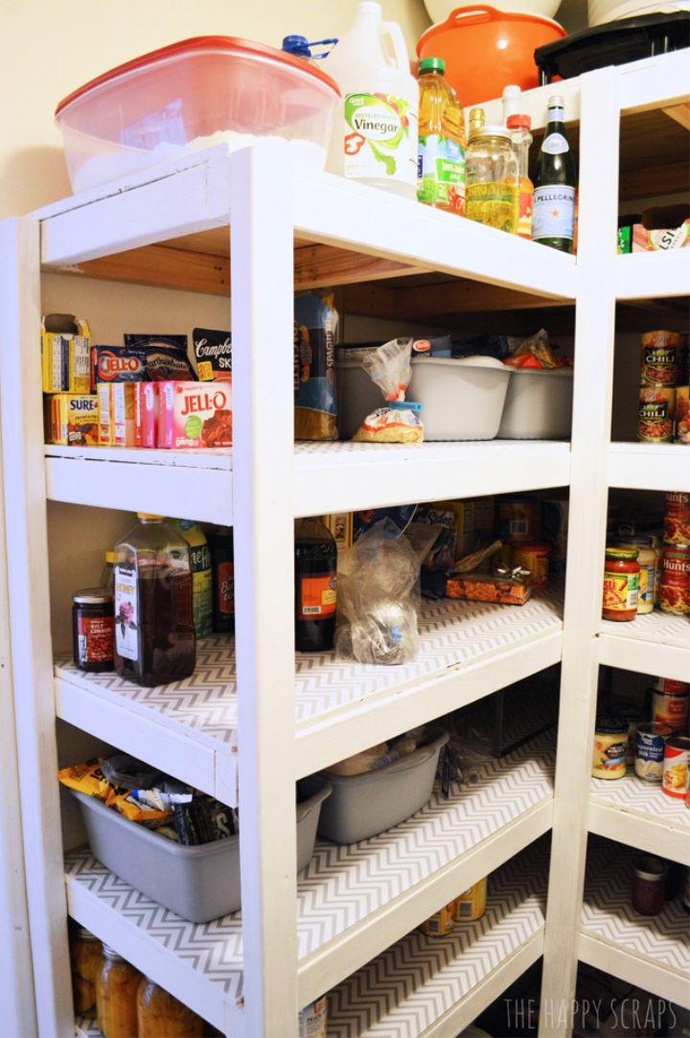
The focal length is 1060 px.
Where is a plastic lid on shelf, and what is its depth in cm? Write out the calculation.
Position in the image: (198, 47)
Endpoints: (59, 103), (329, 76)
Size in pixels = sqrt((329 - 59)**2 + (103 - 76)**2) = 271 px
True size ~ 38.3 cm
Depth = focal length * true size / size in pixels = 1060 * 38.3 / 271 = 149.8 cm
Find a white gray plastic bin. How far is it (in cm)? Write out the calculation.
Position in the image: (180, 864)
Endpoints: (93, 855), (310, 860)
Size in pixels = sqrt((310 - 93)**2 + (860 - 855)**2) = 217 px
True size ~ 34.6 cm
Depth = focal length * true size / size in pixels = 1060 * 34.6 / 217 = 169.0 cm
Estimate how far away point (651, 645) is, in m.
2.060
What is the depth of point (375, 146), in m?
1.601
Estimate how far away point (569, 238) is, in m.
2.021
